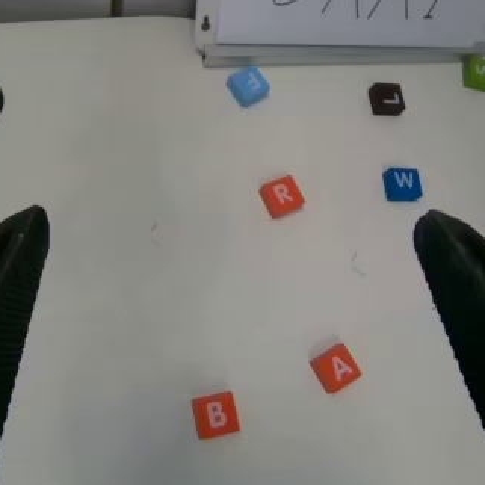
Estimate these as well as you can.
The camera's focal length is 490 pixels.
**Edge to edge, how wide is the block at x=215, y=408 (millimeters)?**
31 millimeters

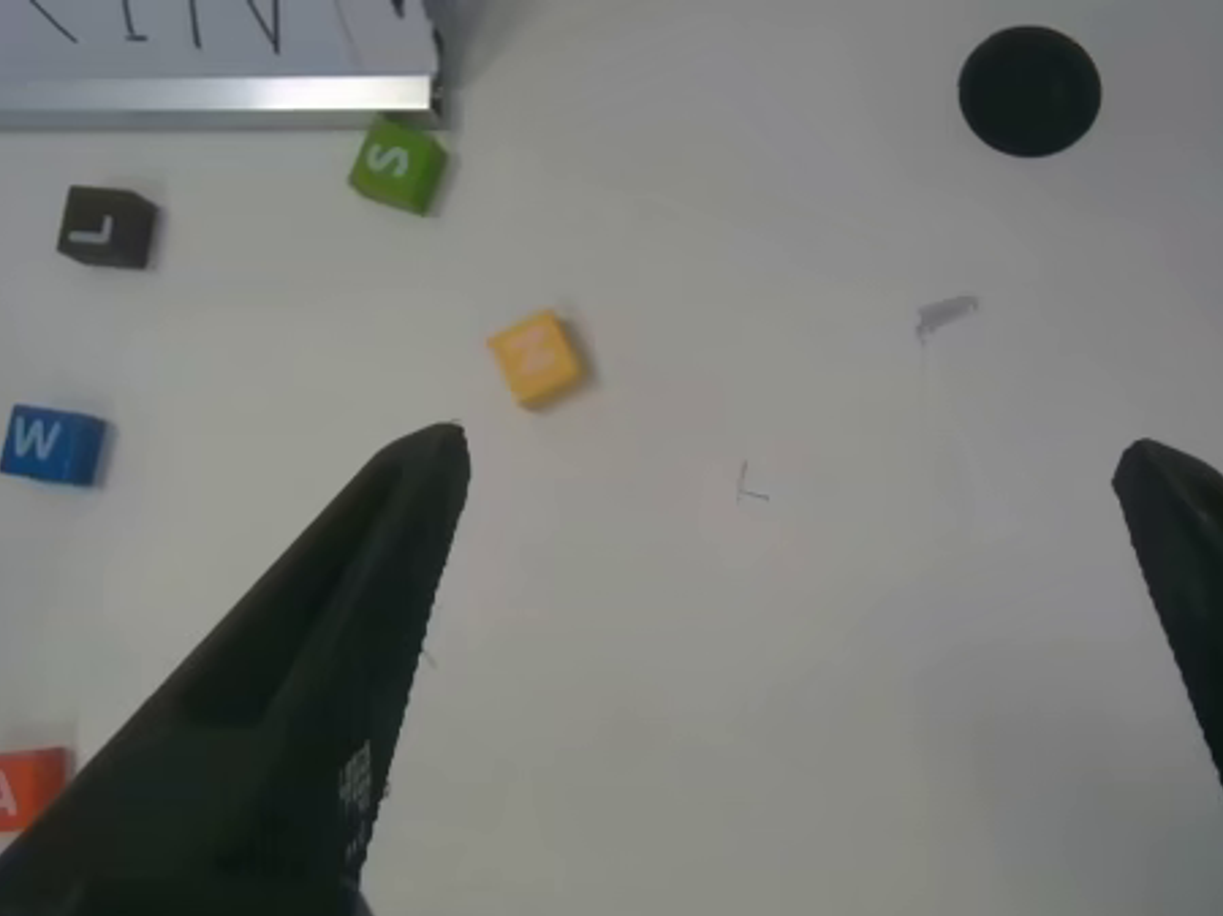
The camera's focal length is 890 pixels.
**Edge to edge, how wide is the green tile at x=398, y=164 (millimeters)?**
33 millimeters

